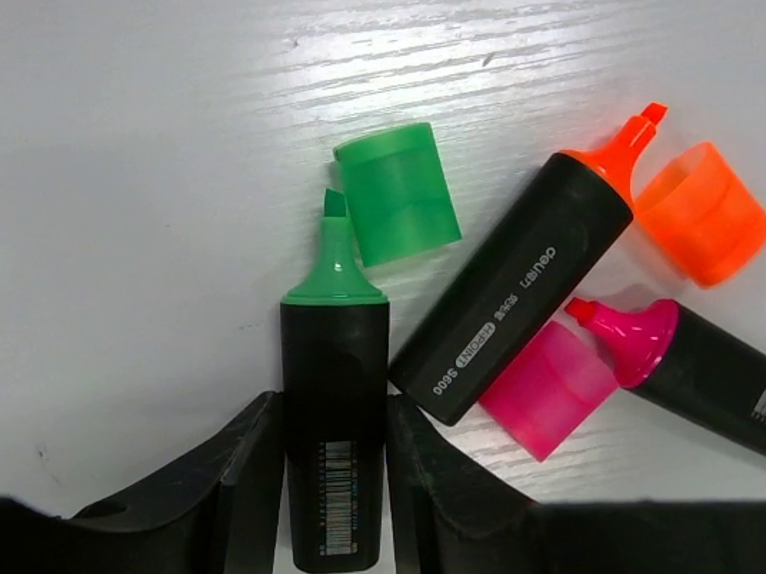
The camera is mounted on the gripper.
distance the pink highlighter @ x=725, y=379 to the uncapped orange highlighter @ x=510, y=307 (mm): 65
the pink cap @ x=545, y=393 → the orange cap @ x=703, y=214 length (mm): 63
